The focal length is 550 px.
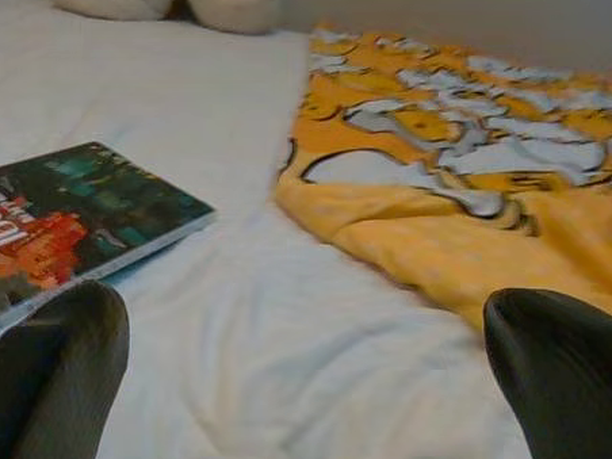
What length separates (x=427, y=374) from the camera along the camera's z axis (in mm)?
309

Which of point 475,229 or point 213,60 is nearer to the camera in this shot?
point 475,229

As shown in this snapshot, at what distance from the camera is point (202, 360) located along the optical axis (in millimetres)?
292

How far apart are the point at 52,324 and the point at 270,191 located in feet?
1.375

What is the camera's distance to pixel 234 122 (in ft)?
2.114

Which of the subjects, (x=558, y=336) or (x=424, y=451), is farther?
(x=424, y=451)

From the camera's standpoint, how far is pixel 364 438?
27.4 centimetres

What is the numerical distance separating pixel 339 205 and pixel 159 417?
0.227 m

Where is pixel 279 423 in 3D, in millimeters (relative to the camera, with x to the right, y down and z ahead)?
(-13, 97, 271)

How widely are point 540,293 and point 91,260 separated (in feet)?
0.994

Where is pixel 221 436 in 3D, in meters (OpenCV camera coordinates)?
(-0.041, 0.100, 0.260)

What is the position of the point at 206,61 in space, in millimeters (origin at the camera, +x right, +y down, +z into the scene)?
(-158, -265, 875)

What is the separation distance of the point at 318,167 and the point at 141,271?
0.236 metres

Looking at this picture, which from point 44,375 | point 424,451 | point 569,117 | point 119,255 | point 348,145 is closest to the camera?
point 44,375

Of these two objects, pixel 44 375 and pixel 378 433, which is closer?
pixel 44 375

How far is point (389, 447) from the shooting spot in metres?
0.272

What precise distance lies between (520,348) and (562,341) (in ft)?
0.042

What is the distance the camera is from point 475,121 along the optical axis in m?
0.763

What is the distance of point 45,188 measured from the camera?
0.403 metres

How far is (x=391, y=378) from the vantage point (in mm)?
303

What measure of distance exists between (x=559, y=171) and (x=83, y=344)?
0.628 metres

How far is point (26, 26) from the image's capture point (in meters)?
0.915

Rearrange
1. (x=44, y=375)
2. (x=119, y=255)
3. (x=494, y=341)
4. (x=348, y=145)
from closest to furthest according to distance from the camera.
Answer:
(x=44, y=375) → (x=494, y=341) → (x=119, y=255) → (x=348, y=145)
